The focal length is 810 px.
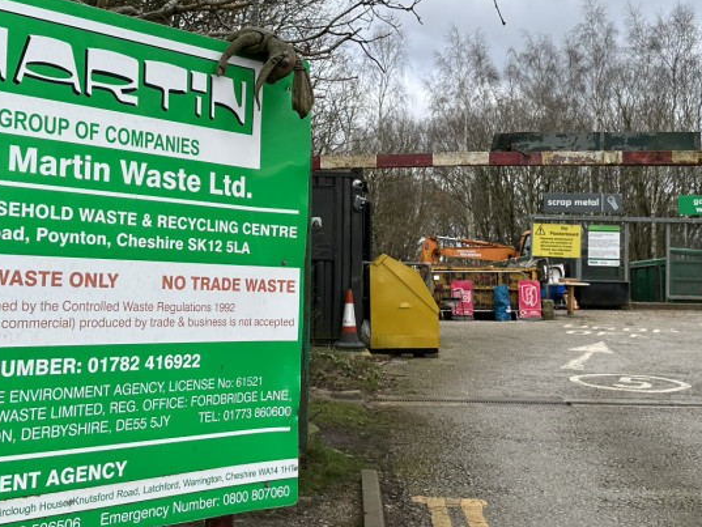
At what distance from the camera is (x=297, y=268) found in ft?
8.33

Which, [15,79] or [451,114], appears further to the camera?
[451,114]

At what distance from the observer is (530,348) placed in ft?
51.6

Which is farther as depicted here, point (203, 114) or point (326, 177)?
point (326, 177)

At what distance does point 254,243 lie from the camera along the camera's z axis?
2408mm

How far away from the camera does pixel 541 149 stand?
115 ft

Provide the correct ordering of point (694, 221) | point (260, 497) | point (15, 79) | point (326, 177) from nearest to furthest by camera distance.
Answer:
point (15, 79)
point (260, 497)
point (326, 177)
point (694, 221)

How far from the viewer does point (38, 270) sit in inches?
78.6

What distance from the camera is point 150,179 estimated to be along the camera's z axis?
7.19 feet

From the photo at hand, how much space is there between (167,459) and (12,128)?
0.95m

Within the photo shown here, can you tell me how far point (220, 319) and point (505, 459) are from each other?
17.5 ft

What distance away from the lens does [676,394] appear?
1052 centimetres

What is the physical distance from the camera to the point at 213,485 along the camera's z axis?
7.51 ft

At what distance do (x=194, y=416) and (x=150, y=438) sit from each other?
0.14 meters

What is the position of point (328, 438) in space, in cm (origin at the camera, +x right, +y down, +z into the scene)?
(-21, 160, 743)

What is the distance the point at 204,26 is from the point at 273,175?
5.42 m

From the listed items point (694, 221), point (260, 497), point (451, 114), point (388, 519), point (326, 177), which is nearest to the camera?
point (260, 497)

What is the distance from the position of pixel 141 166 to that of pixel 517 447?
6.12 meters

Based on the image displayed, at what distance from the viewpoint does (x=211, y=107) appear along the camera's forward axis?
235 cm

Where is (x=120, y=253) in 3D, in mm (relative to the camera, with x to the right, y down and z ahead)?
(-607, -28, 2123)

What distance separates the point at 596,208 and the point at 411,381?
82.4 feet

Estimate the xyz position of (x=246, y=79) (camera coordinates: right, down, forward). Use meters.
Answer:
(-0.32, -0.56, 2.44)

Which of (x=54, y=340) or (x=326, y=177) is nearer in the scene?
(x=54, y=340)
